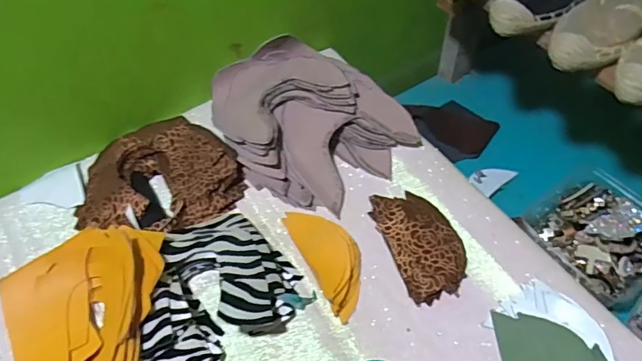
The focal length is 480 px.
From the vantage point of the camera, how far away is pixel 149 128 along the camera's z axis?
0.65 metres

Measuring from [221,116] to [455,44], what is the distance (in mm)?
454

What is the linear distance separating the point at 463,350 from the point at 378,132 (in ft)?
0.92

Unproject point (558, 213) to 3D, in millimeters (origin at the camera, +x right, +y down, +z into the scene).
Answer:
(339, 47, 689)

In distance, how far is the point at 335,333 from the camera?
0.51m

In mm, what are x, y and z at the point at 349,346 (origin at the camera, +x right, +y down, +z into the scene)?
(29, 173, 504)

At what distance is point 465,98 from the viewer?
2.920ft

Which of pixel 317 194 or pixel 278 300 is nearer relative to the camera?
pixel 278 300

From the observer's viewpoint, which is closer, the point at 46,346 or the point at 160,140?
the point at 46,346

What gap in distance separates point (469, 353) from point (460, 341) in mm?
14

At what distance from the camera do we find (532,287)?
0.51 meters

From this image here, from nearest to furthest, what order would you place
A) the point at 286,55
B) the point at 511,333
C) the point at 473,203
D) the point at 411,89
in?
the point at 511,333 < the point at 473,203 < the point at 286,55 < the point at 411,89

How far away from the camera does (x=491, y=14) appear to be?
0.58 metres

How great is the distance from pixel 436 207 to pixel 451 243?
0.172 feet

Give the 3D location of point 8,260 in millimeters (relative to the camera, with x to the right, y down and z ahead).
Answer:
(-378, 97, 582)

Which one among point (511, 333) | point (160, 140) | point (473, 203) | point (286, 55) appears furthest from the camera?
point (286, 55)

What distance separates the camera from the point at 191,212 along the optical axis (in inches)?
23.53

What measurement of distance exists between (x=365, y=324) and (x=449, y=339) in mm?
88

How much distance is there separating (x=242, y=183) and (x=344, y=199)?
0.13 metres

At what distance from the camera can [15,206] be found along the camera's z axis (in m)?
0.61

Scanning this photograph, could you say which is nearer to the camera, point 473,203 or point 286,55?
point 473,203

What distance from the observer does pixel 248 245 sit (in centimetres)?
53.7

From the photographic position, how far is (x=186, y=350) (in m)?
0.48
